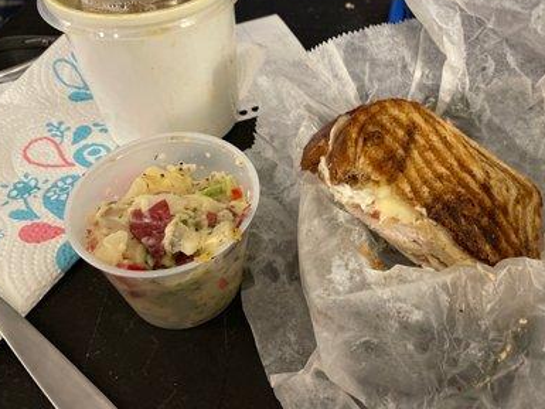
Estimate the camera's range to the grilled panini sandwich. (Unit: centimetres) Answer in a sentence.
=> The camera depth at the grilled panini sandwich is 43.4 cm.
The sandwich filling @ (x=398, y=222) is how far from the potato salad @ (x=169, y=220)? (Unit: centimetres) Answer in a sentence.
=> The actual distance between the potato salad @ (x=169, y=220) and the sandwich filling @ (x=398, y=222) is close to 9.9 cm.
Camera-to-sandwich filling range? (Unit: centimetres) Answer in a sentence.
=> In camera coordinates, the sandwich filling has a depth of 42.9 cm.
Give me the depth of the potato salad. (Unit: centimetres) Answer in a sentence.
=> In this image, the depth of the potato salad is roughly 41.9 cm.
